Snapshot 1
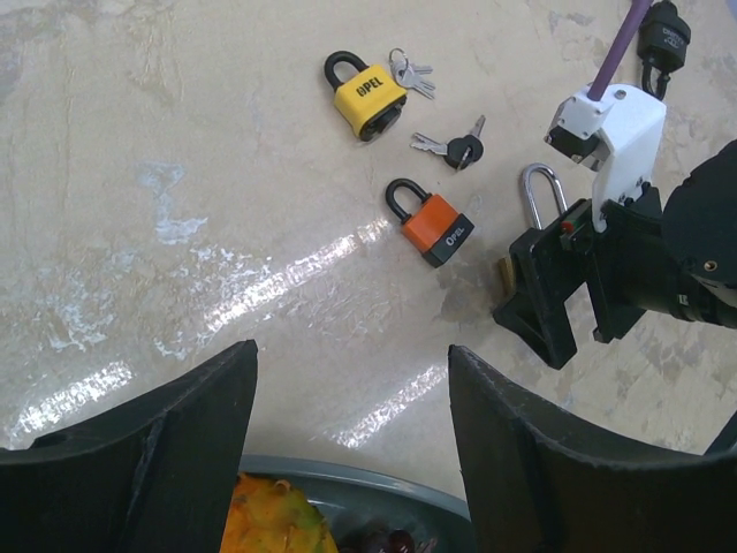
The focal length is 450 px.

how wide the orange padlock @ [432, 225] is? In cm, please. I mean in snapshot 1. 4 centimetres
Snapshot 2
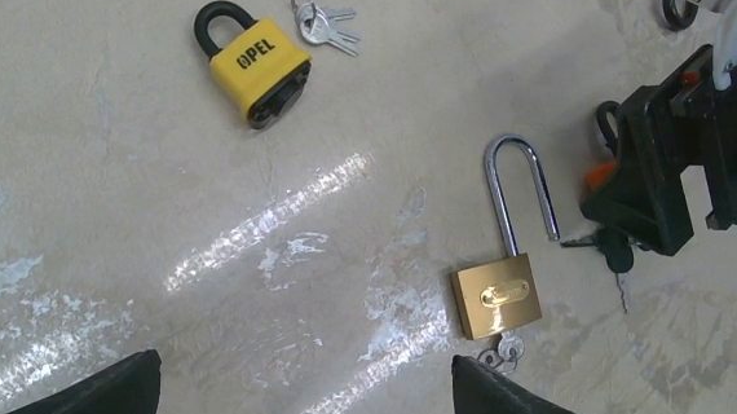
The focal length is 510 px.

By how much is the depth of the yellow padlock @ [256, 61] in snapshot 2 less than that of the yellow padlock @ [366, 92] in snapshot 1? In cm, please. 6 centimetres
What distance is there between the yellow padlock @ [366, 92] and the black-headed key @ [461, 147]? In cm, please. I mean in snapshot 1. 9 centimetres
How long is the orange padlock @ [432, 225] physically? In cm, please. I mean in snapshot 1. 7 centimetres
